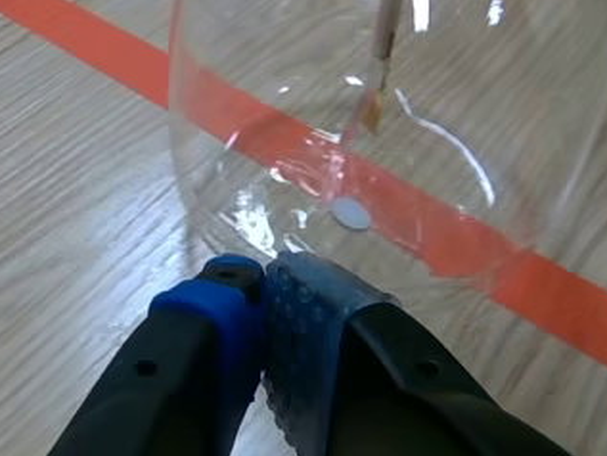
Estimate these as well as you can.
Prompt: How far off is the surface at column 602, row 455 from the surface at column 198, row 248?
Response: 4.0 inches.

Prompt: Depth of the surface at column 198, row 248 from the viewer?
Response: 7.5 inches.

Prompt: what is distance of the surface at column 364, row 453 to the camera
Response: 3.9 inches.

